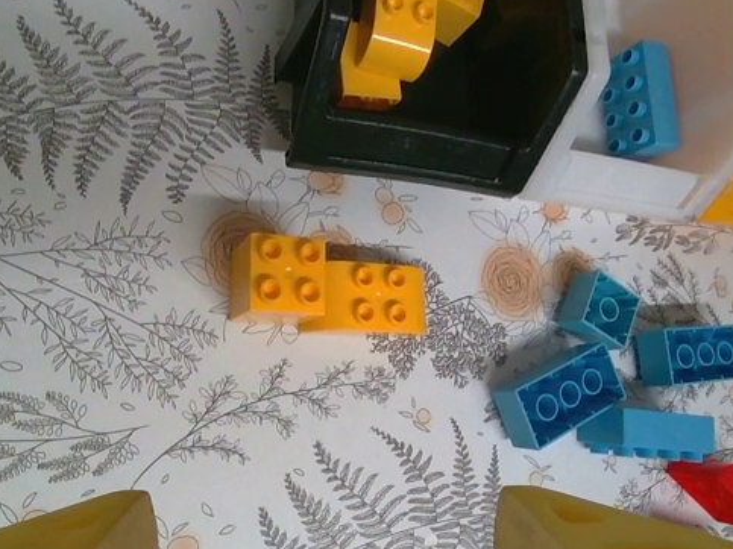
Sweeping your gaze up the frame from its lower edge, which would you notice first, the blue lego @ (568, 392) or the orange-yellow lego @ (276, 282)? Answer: the blue lego
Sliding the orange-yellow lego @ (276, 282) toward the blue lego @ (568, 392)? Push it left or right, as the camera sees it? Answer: right
